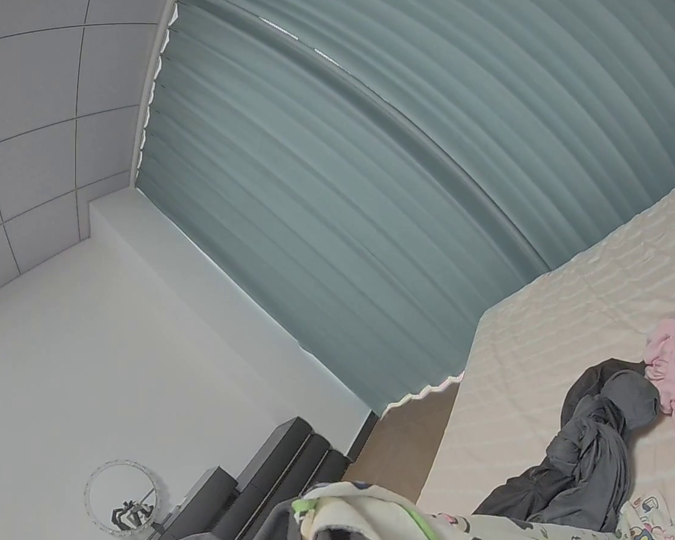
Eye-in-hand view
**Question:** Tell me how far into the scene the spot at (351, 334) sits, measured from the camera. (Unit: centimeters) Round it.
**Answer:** 212 cm from the camera.

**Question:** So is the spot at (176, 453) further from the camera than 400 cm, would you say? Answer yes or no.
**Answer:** No.

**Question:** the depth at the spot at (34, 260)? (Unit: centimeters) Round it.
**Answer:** 185 cm.

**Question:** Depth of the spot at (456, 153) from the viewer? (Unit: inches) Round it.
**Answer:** It's roughly 55 in from the lens.

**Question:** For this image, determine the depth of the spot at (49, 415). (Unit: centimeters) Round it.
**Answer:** 136 cm from the camera.

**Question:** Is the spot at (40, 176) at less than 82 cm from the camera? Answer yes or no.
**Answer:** No.

